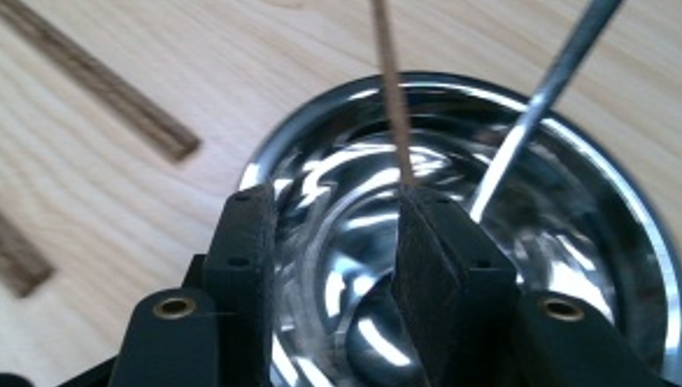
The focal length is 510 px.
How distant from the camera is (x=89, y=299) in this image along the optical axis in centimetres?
17.5

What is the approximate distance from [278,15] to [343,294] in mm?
163

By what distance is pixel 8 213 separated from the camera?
18.5 centimetres

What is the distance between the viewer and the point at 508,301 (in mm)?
75

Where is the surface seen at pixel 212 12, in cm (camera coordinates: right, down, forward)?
(-6.6, -9.3, 25.8)

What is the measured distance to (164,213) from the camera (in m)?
0.197

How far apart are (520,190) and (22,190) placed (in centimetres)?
19.2

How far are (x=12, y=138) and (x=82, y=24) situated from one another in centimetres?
7.2

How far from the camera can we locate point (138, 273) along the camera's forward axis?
0.600 ft

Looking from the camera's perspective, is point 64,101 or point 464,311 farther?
point 64,101

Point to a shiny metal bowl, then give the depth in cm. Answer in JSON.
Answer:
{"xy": [620, 180], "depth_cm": 17.6}

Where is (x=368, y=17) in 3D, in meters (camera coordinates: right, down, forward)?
(0.014, -0.093, 0.274)

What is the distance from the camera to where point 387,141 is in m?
0.183

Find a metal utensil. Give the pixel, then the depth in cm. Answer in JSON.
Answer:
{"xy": [573, 45], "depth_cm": 18.0}

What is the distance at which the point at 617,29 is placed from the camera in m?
0.301

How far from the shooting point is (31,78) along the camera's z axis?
0.719 feet

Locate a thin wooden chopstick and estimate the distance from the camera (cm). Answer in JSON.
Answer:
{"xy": [382, 52], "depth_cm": 25.9}

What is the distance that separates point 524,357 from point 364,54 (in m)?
0.213

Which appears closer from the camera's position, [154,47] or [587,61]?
[154,47]

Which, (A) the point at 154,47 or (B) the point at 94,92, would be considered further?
(A) the point at 154,47
